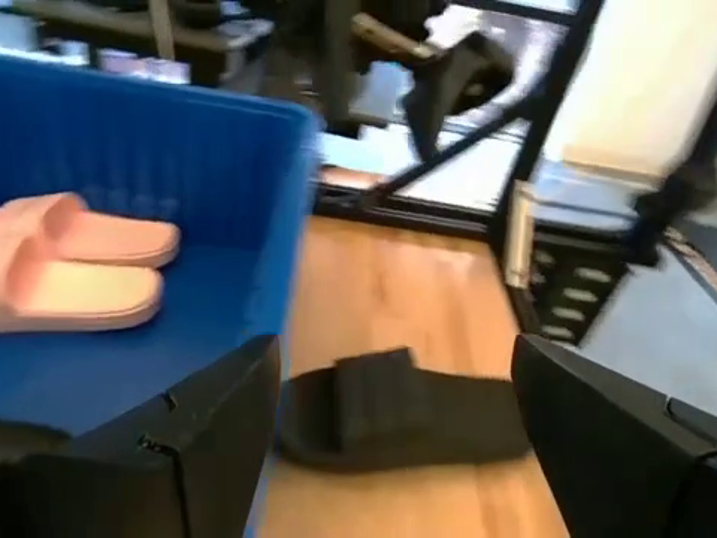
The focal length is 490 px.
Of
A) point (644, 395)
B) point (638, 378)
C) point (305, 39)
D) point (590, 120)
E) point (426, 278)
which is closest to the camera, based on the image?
point (644, 395)

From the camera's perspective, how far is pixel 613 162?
3668 millimetres

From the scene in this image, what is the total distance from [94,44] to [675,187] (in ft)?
3.782

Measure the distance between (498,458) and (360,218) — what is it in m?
0.439

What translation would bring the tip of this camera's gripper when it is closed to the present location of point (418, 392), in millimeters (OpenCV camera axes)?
(47, 90, 322)

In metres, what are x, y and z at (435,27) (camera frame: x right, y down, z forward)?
(0.053, -0.167, 0.336)

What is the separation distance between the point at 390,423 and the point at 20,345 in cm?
36.4

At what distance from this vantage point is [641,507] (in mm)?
66

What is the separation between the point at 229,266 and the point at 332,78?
0.381 m

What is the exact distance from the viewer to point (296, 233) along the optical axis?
1.141ft

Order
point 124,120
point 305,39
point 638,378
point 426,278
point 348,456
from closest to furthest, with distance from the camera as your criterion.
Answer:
1. point 305,39
2. point 348,456
3. point 124,120
4. point 426,278
5. point 638,378

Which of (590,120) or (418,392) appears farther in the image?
(590,120)

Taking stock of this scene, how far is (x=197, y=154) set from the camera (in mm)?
571

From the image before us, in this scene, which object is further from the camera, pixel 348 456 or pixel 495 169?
pixel 495 169

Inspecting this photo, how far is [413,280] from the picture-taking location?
2.266ft

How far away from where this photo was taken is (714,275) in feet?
9.985

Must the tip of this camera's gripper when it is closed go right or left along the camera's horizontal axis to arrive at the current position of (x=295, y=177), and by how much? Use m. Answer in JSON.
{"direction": "left", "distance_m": 0.062}

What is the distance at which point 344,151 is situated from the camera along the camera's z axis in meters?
0.983

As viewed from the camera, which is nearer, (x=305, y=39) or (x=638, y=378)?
(x=305, y=39)

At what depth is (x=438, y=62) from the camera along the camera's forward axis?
1.069 ft

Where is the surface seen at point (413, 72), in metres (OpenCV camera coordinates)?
(0.038, -0.139, 0.344)

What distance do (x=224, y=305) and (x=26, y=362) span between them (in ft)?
0.660

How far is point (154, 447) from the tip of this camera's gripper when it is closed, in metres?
0.060

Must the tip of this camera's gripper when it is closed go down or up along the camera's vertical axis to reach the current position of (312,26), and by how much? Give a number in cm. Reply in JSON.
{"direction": "up", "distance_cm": 16.7}

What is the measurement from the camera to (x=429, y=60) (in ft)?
1.072

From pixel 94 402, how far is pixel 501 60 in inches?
16.90

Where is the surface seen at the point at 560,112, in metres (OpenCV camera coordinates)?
(0.277, -0.214, 0.672)
